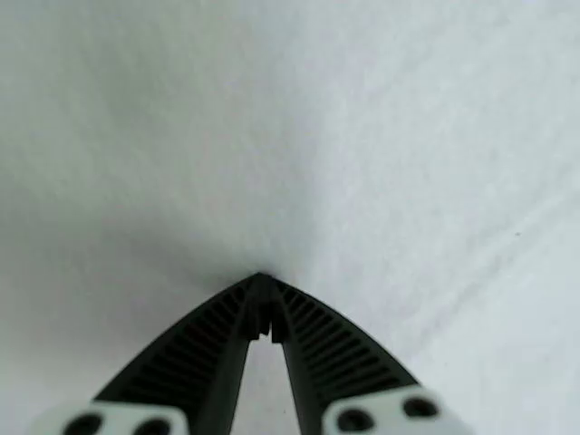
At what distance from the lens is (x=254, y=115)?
118 mm

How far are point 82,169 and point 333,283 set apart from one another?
0.306 ft

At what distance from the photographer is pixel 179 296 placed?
0.469ft

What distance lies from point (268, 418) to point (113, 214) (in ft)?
0.380

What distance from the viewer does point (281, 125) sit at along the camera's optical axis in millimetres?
120

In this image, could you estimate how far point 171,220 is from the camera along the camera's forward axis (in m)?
0.130

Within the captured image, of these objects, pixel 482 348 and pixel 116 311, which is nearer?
pixel 116 311

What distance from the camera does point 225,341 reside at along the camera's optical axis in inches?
3.86

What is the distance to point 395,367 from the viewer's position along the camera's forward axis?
89mm

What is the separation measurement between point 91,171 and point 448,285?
0.435 feet

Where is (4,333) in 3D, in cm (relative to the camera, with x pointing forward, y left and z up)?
(13.9, 9.7, -4.0)

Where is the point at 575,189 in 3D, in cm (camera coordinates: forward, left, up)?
(15.1, -10.5, 1.0)

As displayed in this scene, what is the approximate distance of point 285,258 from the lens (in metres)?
0.141

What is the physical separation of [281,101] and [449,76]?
5.3 centimetres

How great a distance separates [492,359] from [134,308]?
0.152 m

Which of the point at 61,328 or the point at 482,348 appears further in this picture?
the point at 482,348

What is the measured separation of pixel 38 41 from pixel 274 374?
143 millimetres

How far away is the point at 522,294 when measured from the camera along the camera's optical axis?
6.59 inches

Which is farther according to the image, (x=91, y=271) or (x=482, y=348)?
(x=482, y=348)

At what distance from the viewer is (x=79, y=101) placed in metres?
0.112

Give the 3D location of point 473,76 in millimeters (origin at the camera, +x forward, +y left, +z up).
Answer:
(127, -57, 43)

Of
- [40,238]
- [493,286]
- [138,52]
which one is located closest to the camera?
[138,52]

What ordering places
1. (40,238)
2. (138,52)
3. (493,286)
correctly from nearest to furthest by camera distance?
1. (138,52)
2. (40,238)
3. (493,286)
